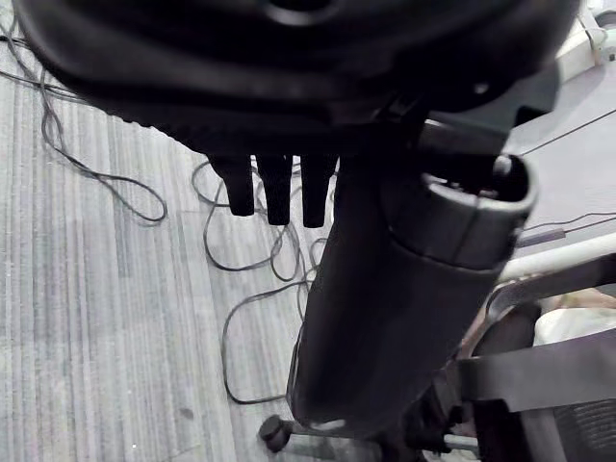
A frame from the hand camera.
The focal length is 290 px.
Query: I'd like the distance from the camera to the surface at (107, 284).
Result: 56.4 centimetres
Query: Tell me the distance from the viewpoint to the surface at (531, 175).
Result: 6.9 centimetres
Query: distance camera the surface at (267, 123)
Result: 6.1 centimetres
